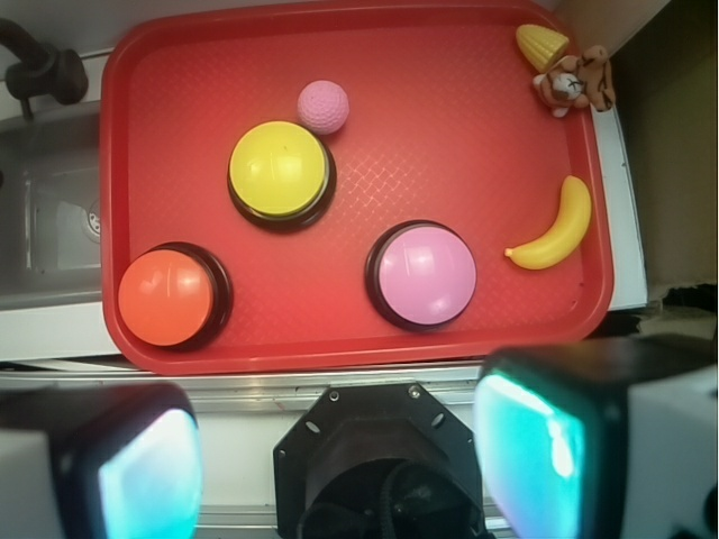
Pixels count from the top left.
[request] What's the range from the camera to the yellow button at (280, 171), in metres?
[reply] About 0.27 metres
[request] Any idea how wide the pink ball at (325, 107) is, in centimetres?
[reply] About 4 centimetres
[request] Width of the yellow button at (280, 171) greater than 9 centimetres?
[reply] No
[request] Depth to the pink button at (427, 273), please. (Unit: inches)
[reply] About 11 inches
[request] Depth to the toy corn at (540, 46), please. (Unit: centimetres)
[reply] About 29 centimetres
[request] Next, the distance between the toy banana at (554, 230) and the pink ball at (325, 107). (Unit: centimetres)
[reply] About 20 centimetres
